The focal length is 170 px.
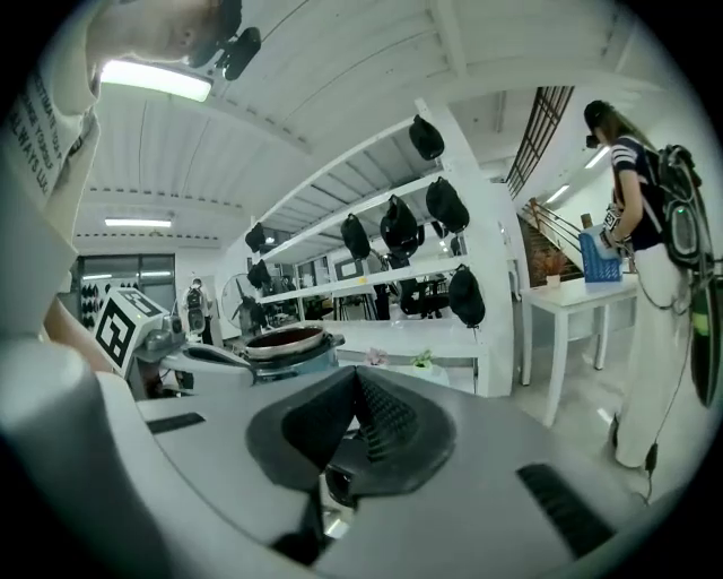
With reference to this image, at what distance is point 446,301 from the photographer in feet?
5.07

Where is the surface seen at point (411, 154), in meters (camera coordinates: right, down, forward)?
(0.392, -0.967, 1.049)

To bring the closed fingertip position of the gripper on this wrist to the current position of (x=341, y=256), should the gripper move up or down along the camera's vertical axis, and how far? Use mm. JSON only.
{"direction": "up", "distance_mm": 277}

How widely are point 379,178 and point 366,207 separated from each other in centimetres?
62.9

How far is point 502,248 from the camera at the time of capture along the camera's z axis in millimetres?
920

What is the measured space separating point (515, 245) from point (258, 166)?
174.41 inches

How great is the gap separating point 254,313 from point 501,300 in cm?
217.7

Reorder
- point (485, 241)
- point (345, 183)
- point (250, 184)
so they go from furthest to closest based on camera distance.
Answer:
point (250, 184)
point (345, 183)
point (485, 241)

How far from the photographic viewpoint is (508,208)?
2370 millimetres

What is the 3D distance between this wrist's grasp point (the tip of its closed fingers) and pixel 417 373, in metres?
0.48

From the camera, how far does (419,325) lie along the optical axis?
1.25 m

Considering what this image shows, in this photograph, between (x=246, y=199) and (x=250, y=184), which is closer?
(x=250, y=184)

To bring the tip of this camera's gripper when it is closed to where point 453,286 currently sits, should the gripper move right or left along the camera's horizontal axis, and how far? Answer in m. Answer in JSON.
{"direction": "right", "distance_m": 0.413}

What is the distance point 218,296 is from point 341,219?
4282 mm

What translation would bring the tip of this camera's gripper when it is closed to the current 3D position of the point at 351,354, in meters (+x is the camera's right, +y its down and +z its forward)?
(-0.038, 0.409, 0.987)

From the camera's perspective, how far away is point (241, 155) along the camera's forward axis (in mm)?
1658

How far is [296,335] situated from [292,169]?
2.68 m

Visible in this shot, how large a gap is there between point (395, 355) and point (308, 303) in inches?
84.74

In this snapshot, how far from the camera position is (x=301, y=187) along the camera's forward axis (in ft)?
4.14

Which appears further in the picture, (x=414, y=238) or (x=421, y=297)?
(x=421, y=297)

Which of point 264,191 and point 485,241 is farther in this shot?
point 264,191

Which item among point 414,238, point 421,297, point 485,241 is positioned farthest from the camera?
point 421,297

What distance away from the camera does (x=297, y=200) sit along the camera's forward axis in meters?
1.45

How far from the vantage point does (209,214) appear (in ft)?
8.14

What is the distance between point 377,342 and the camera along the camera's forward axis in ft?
3.42

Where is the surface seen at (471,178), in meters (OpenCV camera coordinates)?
(0.801, -0.760, 0.963)

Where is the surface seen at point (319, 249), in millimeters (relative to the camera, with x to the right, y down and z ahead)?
(-414, -379, 1748)
